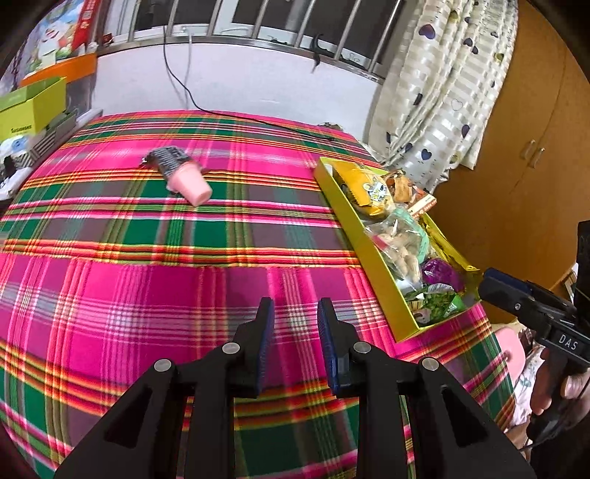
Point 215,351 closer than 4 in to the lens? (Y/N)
Y
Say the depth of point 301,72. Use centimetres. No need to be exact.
About 58 cm
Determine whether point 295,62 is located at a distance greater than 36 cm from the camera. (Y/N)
Y
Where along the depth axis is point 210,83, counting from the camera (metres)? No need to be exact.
About 0.55 m
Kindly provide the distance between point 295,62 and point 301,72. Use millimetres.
About 44 mm
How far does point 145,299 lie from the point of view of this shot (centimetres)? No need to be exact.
About 15 cm
